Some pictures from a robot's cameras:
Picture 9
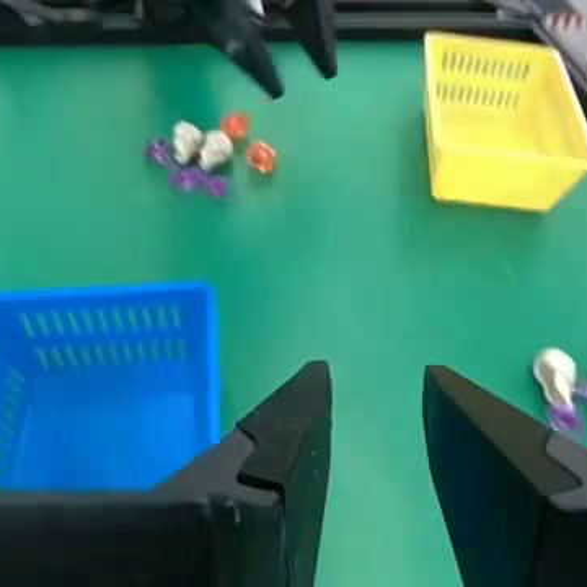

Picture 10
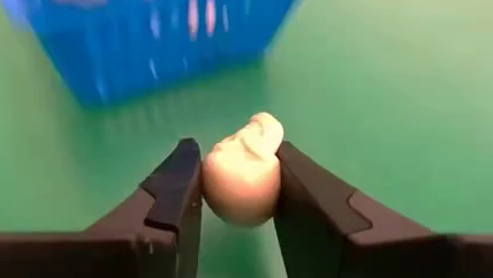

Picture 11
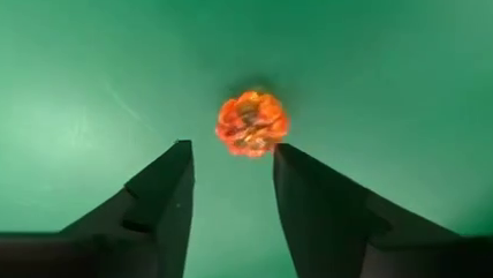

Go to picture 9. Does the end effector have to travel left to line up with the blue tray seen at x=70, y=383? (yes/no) Yes.
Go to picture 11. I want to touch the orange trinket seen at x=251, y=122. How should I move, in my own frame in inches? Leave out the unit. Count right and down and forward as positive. (+0.2, -0.4, +0.1)
